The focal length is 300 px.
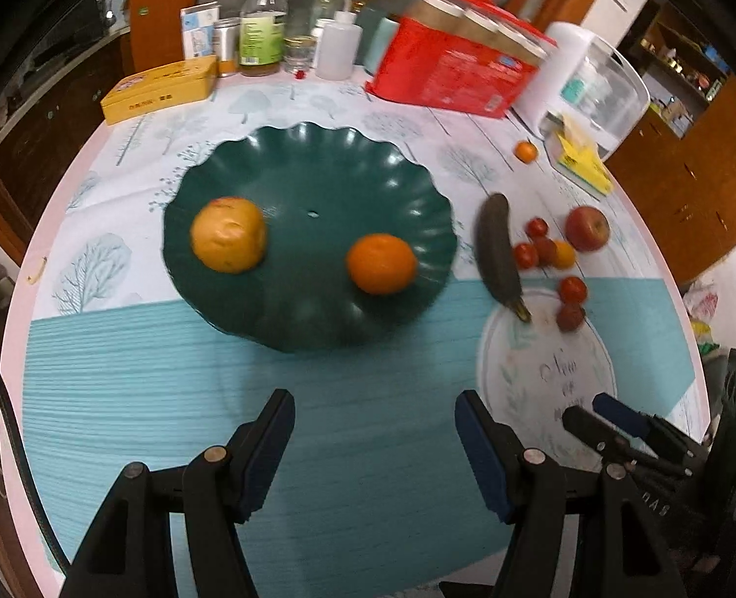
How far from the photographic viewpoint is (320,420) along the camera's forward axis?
0.180 m

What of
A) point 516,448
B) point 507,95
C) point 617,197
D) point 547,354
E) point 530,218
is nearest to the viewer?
point 516,448

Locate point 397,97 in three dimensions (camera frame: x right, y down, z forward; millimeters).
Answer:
(44, -311, 389)

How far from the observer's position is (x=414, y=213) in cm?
26.5

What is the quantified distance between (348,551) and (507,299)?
231 mm

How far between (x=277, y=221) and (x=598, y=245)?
1.237ft

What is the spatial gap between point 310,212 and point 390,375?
14.9 cm

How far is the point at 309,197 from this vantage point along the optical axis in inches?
10.00

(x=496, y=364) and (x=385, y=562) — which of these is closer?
(x=385, y=562)

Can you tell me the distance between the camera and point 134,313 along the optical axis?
179mm

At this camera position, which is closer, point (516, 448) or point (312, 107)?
point (516, 448)

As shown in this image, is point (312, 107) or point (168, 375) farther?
point (312, 107)

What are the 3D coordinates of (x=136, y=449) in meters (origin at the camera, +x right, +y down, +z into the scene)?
(-0.157, 0.097, 0.138)

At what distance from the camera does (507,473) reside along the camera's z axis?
0.065 m

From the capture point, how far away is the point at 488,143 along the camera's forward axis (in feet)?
1.332

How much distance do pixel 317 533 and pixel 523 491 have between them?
0.147 meters

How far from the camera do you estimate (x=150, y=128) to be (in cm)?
28.0

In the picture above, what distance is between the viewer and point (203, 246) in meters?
0.171

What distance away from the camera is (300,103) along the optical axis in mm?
349

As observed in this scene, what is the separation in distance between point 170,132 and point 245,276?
26.8 centimetres

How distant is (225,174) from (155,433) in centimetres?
22.1

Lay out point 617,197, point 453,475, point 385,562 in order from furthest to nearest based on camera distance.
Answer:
point 617,197 → point 453,475 → point 385,562

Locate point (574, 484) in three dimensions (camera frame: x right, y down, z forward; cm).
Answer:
(6.0, 5.2, 5.9)
